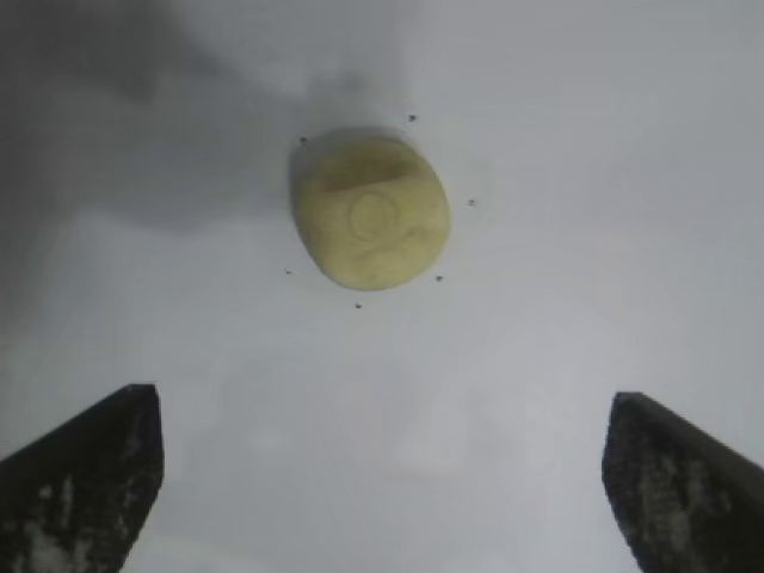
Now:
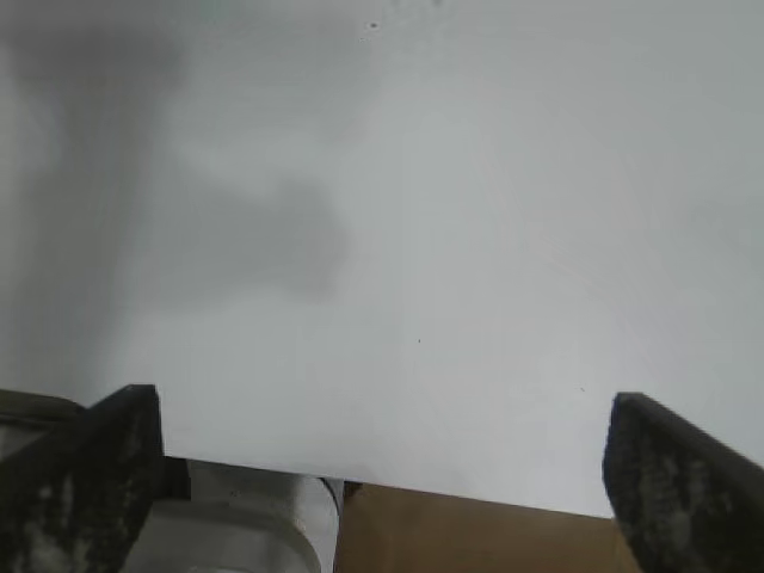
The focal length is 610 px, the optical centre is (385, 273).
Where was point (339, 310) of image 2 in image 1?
out of view
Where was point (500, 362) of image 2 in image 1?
out of view
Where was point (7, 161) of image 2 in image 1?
out of view
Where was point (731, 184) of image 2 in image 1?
out of view
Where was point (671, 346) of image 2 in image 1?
out of view
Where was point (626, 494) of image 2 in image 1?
on the gripper
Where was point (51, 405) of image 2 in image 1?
out of view
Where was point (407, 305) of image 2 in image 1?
out of view
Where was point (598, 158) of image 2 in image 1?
hidden
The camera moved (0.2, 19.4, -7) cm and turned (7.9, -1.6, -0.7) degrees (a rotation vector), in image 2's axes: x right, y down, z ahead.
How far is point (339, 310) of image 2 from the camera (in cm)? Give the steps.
Match in image 1: out of view, so can't triangulate
Estimated depth ≈ 32.2 cm
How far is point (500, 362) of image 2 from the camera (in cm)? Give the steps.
Match in image 1: out of view, so can't triangulate
Estimated depth ≈ 31.8 cm
